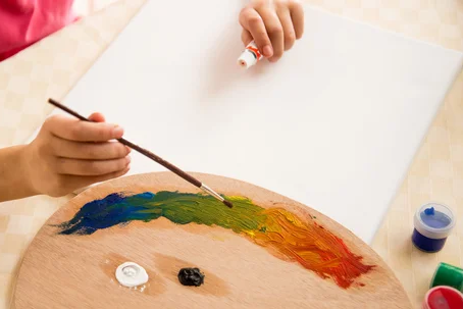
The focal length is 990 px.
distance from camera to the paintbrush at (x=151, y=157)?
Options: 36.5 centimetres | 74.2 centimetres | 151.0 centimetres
74.2 centimetres
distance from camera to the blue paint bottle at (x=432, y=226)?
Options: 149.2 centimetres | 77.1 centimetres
77.1 centimetres
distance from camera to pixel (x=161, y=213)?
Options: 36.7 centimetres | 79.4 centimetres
79.4 centimetres
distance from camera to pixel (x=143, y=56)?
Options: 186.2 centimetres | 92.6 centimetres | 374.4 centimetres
92.6 centimetres
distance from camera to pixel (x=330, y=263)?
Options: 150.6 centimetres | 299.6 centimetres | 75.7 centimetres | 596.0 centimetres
75.7 centimetres
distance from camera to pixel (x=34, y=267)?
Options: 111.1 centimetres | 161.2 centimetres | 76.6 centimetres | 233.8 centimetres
76.6 centimetres
